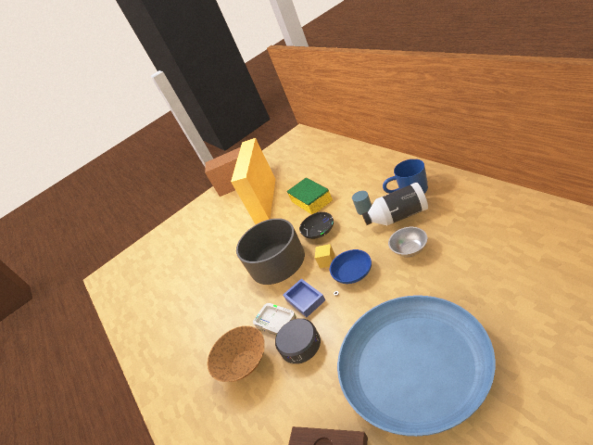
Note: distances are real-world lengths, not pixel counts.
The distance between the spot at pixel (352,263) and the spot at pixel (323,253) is 6.8 centimeters.
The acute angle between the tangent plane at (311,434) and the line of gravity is 90 deg.
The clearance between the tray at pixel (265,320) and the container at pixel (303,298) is 1.1 centimeters.
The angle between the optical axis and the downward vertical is 54 deg.
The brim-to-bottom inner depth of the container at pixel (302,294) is 1.4 centimeters.
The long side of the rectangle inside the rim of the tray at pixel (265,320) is 7.1 centimeters.
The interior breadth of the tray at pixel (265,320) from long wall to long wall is 4.6 centimeters.
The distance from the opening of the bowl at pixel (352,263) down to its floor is 1.8 centimeters.
